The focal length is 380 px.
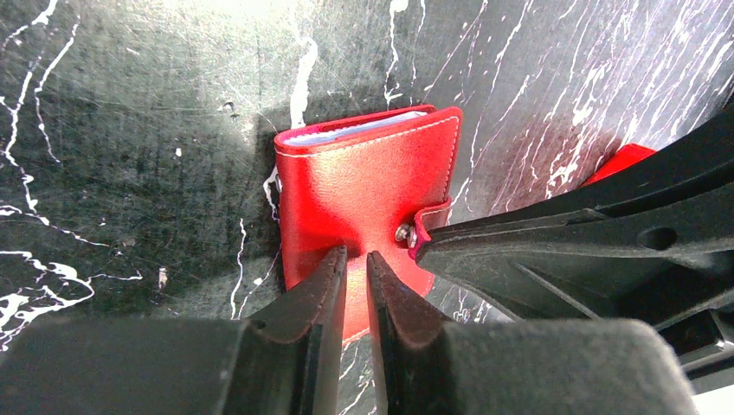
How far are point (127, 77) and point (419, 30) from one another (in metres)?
0.10

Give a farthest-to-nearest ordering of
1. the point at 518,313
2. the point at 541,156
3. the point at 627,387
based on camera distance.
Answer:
the point at 541,156
the point at 518,313
the point at 627,387

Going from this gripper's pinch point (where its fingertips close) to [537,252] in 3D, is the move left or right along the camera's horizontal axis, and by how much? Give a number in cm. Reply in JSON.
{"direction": "right", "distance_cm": 6.7}

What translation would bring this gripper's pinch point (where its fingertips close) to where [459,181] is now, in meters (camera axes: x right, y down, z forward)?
(0.057, -0.034, 0.057)

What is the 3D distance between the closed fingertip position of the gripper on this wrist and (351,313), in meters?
0.03

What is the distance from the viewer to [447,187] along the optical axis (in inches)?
6.40

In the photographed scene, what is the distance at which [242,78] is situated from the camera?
0.353 ft

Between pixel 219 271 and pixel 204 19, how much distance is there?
83 mm

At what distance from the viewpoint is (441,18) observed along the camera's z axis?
0.14 meters

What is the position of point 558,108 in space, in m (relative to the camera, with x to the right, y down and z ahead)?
(0.126, -0.065, 0.236)

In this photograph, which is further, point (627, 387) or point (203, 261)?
point (203, 261)

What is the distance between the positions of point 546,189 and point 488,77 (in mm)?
148

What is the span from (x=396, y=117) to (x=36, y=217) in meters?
0.11

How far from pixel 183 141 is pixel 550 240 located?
0.12 metres

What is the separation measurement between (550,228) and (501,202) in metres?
0.12

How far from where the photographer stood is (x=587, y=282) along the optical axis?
0.14m

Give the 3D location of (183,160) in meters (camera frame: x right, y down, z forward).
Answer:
(-0.051, -0.015, 0.109)

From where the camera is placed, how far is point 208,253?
12.9 cm

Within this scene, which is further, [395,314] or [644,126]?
[644,126]

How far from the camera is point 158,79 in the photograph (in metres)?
0.10

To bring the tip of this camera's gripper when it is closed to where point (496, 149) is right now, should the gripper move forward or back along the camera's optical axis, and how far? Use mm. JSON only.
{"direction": "forward", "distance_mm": 64}

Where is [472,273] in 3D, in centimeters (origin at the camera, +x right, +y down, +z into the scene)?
(4.5, 2.5, 15.1)

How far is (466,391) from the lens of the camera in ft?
0.10

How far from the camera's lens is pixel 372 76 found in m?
0.14

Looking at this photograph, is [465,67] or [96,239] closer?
[96,239]

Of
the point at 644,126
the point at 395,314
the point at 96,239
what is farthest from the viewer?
the point at 644,126

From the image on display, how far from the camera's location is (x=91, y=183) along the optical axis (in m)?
0.10
